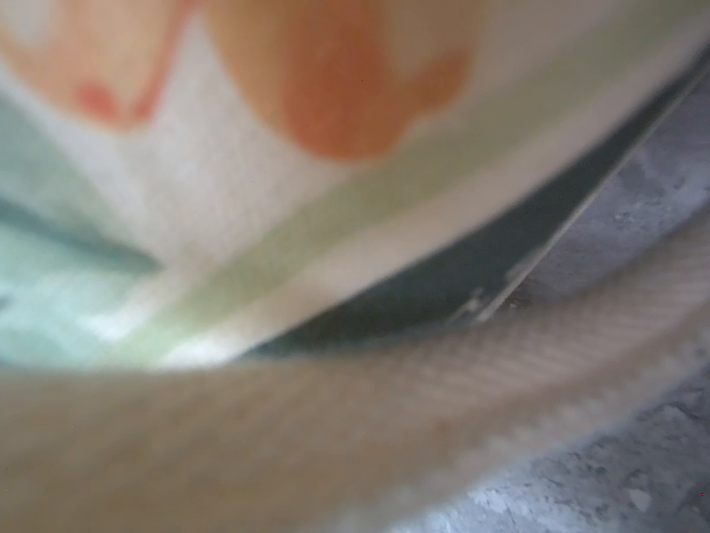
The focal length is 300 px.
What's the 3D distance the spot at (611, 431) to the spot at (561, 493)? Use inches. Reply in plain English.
The segment joining the spot at (611, 431) and the spot at (561, 493) has a length of 1.1 in.
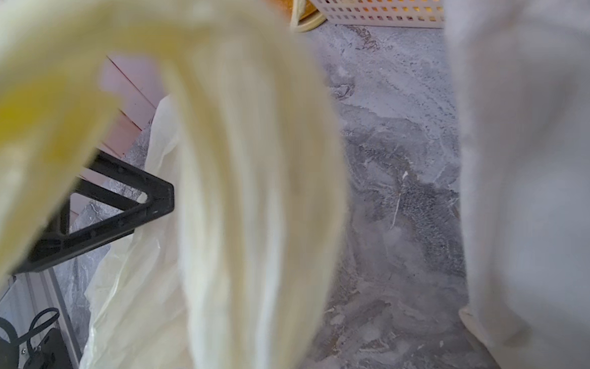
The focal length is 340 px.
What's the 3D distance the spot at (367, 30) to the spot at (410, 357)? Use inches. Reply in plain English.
The segment joining the spot at (367, 30) and the spot at (410, 357) has a length of 12.7 in.
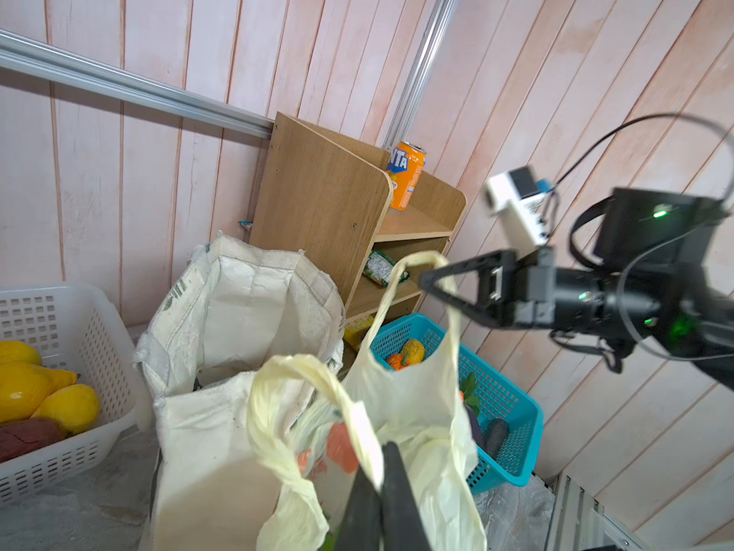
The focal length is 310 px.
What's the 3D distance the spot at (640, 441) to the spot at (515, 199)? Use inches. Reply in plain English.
The segment joining the spot at (640, 441) and the spot at (515, 199) has a length of 24.3 in.
